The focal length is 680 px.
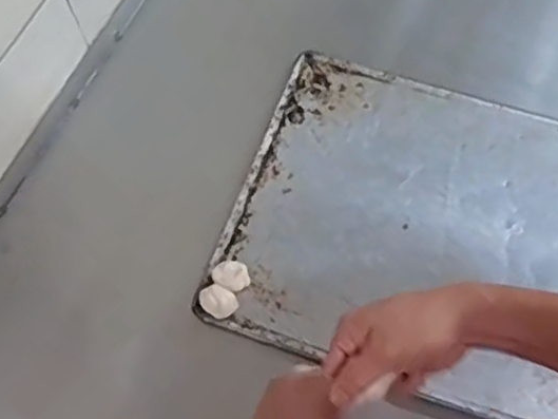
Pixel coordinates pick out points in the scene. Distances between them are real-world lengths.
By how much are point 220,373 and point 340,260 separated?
16.5cm

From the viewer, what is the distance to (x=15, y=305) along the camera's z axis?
2.391 feet

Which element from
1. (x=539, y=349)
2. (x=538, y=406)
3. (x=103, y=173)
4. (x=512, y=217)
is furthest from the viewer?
(x=103, y=173)

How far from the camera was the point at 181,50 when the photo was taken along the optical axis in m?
0.846

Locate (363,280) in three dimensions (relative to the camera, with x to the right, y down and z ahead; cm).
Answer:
(8.6, 7.2, 68.2)

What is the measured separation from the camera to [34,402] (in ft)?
1.954

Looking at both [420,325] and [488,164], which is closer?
[420,325]

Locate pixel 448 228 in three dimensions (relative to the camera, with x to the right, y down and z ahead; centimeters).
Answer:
(17.8, 2.0, 70.2)

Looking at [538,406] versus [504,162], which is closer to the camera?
[538,406]

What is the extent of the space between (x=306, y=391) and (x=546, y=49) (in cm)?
52.2

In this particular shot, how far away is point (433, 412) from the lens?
2.081ft

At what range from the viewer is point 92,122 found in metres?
0.793

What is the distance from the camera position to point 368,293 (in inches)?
26.68

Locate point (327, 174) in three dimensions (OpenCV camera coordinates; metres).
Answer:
(0.052, -0.037, 0.728)

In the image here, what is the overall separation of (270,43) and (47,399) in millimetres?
502

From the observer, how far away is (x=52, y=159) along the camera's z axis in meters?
0.764

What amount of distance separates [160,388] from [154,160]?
0.305 meters

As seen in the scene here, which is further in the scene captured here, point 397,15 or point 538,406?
point 397,15

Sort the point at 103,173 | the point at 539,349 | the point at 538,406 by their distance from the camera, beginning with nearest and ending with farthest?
the point at 539,349
the point at 538,406
the point at 103,173

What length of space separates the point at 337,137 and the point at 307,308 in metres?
0.195

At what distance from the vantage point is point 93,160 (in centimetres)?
79.3

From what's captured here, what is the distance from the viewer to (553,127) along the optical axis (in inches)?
28.69

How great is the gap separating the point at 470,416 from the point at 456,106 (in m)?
0.333
